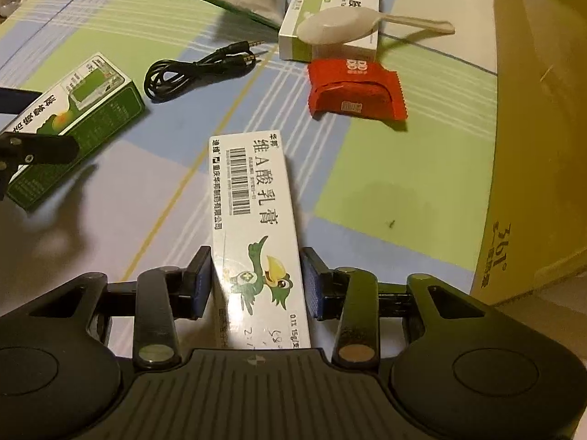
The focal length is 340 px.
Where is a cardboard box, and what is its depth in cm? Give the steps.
Position in the image: (257, 289)
Edges: (212, 245), (296, 238)
Size in pixels = √((296 - 212)² + (245 - 238)²) = 84 px
Real size ≈ 3.4 cm
Depth = focal length × real size / size in pixels = 340 × 3.4 / 84 = 13.8 cm
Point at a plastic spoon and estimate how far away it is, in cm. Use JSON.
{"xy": [341, 23], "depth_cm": 21.8}
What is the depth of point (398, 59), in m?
0.240
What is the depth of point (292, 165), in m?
0.202
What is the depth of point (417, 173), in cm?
19.1
